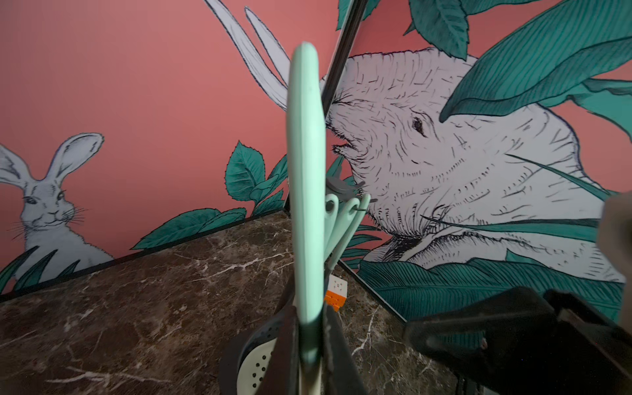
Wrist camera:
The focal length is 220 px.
Input: Estimate the camera's range to the cream-to-mint handle at x=303, y=117. No need to be exact.
Output: about 6 cm
Input: how big is the cream-to-mint handle at x=303, y=117 lengthwise
No need to be exact.
Output: about 10 cm
Input: I need the width of the cream-to-mint handle at x=303, y=117. No need to be exact.
Output: about 1 cm
